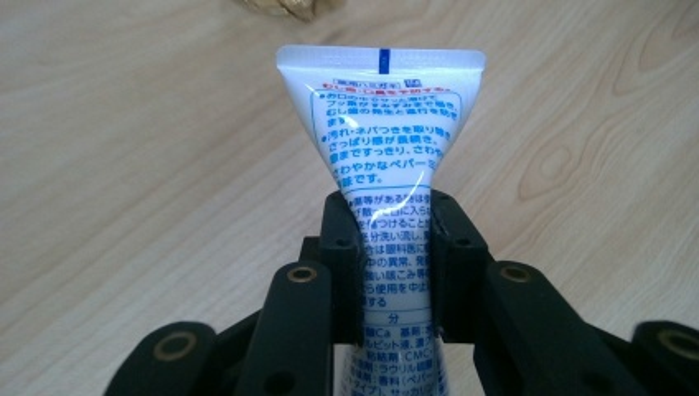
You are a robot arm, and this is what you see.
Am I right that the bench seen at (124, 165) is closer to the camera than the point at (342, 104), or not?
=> No
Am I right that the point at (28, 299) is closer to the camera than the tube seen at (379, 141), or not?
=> No
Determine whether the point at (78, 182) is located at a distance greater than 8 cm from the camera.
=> Yes
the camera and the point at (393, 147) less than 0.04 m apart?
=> No
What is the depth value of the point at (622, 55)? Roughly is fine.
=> 22 cm
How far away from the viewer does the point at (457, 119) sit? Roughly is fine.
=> 10 cm
